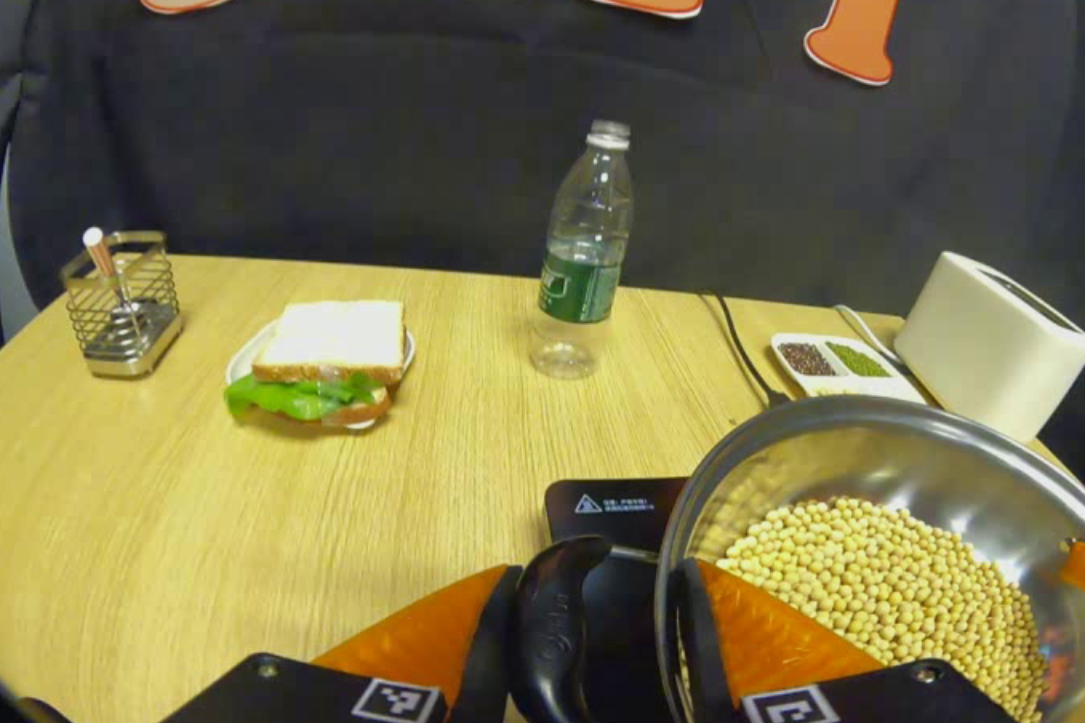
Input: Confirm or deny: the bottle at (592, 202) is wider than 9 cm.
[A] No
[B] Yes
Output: A
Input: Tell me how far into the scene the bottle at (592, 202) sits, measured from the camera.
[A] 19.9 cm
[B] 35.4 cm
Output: B
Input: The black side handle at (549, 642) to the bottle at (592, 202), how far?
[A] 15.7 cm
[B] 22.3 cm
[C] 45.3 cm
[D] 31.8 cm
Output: D
